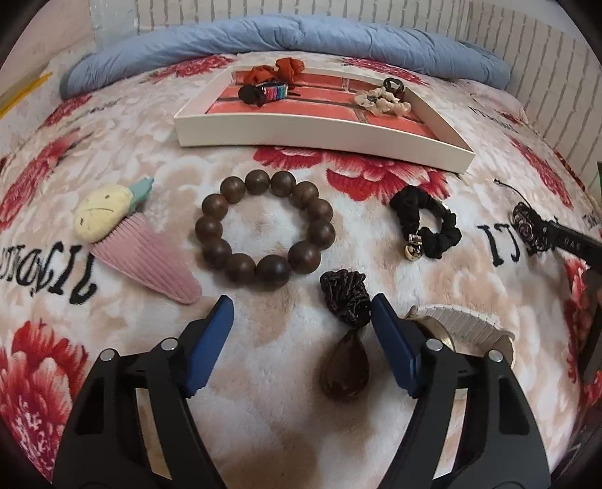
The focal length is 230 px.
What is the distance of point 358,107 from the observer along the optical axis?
0.975 ft

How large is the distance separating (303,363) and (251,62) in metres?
0.638

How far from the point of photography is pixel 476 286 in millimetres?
136

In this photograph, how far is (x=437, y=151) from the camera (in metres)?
0.205

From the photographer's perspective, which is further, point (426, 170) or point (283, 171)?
point (426, 170)

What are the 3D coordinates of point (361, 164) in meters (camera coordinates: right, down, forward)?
(0.058, -0.072, 0.210)

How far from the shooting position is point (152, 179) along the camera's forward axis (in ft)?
0.494

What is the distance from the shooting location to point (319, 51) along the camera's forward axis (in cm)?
59.3

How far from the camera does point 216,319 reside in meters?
0.092

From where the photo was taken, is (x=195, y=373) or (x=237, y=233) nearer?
(x=195, y=373)

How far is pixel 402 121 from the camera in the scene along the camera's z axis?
292 mm

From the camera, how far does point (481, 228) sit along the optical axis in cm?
17.7

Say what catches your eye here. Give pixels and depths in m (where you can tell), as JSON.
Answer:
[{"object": "white tray", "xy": [323, 139], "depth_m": 0.203}, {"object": "teardrop pendant", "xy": [344, 370], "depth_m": 0.100}, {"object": "wooden bead bracelet", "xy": [265, 227]}]

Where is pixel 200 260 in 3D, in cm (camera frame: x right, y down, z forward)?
(-6.4, 1.4, 13.8)

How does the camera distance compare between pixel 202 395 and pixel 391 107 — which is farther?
pixel 391 107

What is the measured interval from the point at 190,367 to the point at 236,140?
0.197 meters

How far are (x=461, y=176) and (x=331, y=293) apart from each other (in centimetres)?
23.6

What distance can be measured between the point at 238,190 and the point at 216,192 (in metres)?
0.024
